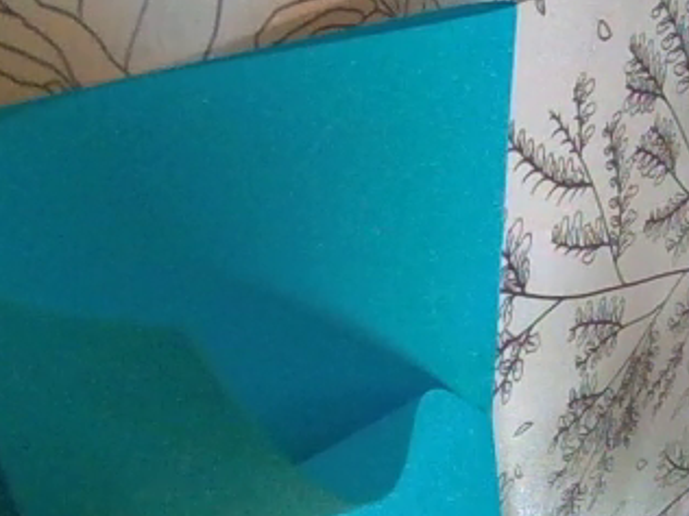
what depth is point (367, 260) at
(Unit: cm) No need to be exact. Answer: 9
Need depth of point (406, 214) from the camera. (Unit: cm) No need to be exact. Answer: 9
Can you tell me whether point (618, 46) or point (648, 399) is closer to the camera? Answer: point (618, 46)
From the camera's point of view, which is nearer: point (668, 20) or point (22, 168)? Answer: point (22, 168)
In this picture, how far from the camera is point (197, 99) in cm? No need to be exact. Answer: 7
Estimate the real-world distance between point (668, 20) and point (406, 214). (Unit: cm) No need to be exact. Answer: 7
